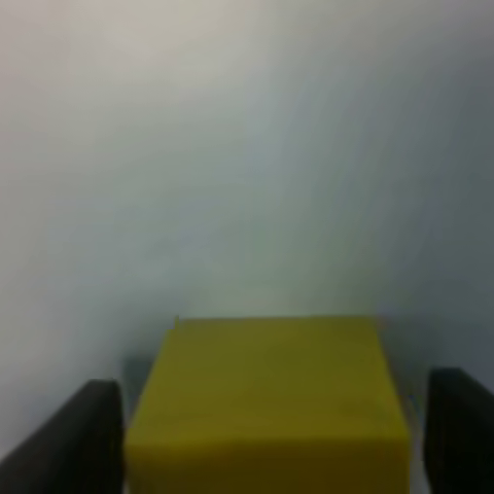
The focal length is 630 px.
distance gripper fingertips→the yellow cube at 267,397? Approx. 2.0 centimetres.
